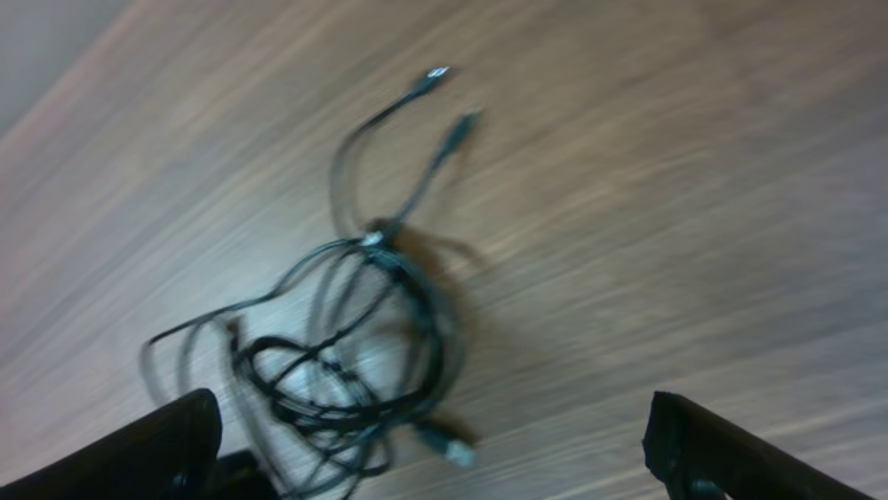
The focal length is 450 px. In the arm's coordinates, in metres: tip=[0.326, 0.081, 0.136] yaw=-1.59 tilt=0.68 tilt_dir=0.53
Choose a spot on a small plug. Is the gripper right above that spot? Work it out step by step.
Small plug: pixel (439, 436)
Going straight down, the gripper lands at: (552, 354)
Error right in the image ≈ -0.063 m
Error up in the image ≈ -0.047 m
Image right, in the arm's axes = (cos(yaw), sin(yaw)) = (cos(-1.59), sin(-1.59)) = (-0.019, -1.000)
Image up, in the arm's axes = (-sin(yaw), cos(yaw)) = (1.000, -0.019)
Move = error right × image right + error up × image up = -0.063 × (-0.019, -1.000) + (-0.047) × (1.000, -0.019) = (-0.046, 0.064) m
New position = tip + move = (0.326, 0.081) + (-0.046, 0.064) = (0.280, 0.145) m
Length of the move = √((-0.046)² + 0.064²) = 0.079 m
Lined up (within 0.02 m)? 0.079 ≥ 0.02, so no
